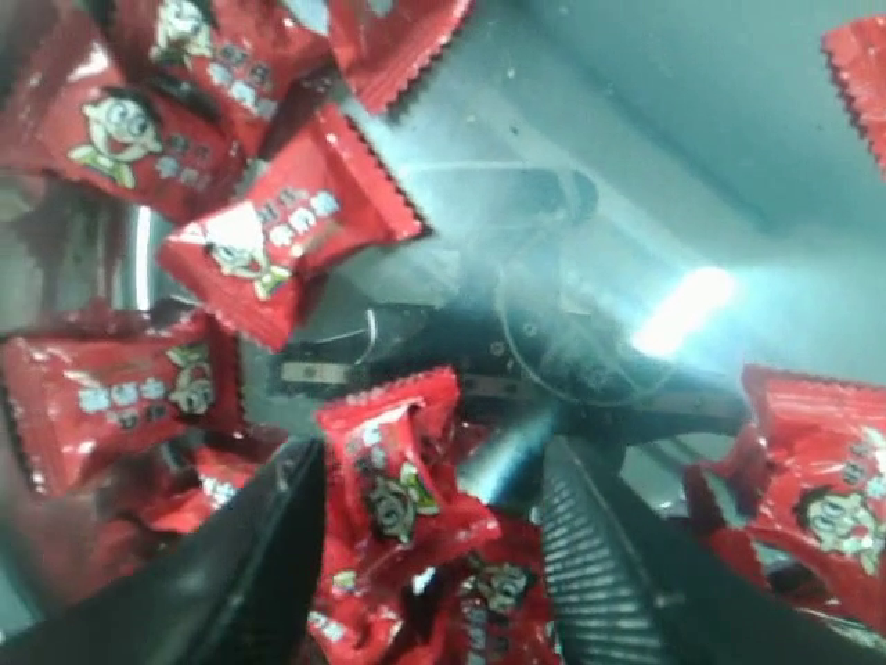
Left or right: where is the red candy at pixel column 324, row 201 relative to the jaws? From what I can see, left.
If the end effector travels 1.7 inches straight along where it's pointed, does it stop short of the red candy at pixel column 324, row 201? No
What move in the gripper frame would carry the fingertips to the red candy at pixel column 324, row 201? It's 0.8 inches left, 1.8 inches up and 1.0 inches forward.
